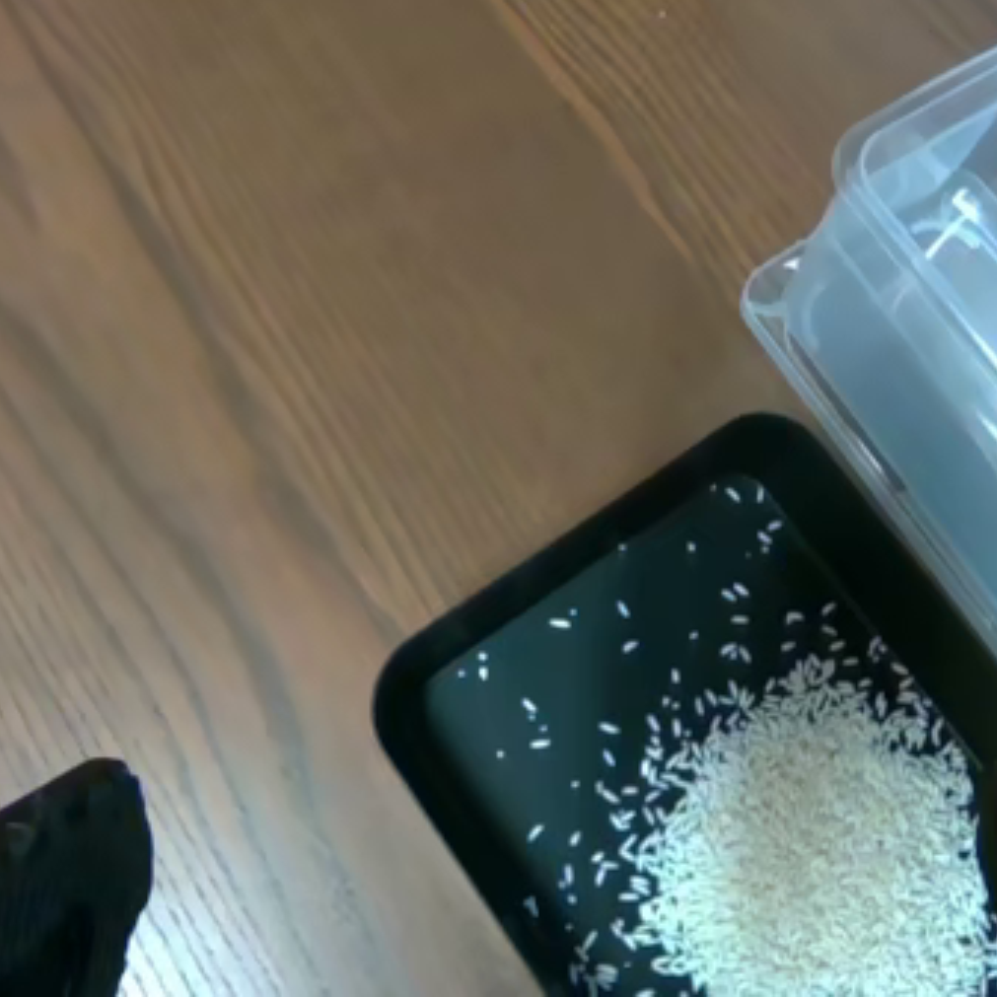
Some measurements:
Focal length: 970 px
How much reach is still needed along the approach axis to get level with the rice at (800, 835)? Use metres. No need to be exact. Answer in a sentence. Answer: The remaining forward travel before the fingers are even with the rice at (800, 835) is 0.18 meters.
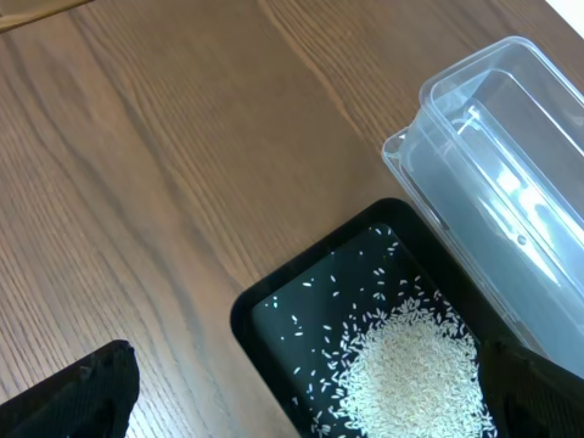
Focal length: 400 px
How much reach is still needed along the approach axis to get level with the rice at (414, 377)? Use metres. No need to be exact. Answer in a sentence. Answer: The remaining forward travel before the fingers are even with the rice at (414, 377) is 0.17 meters.
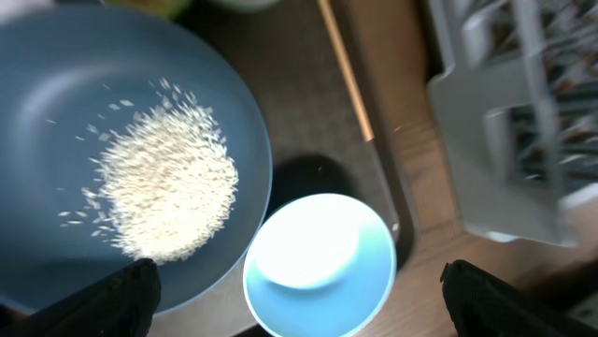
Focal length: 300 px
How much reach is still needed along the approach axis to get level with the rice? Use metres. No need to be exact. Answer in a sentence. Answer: The remaining forward travel before the fingers are even with the rice is 0.14 meters.
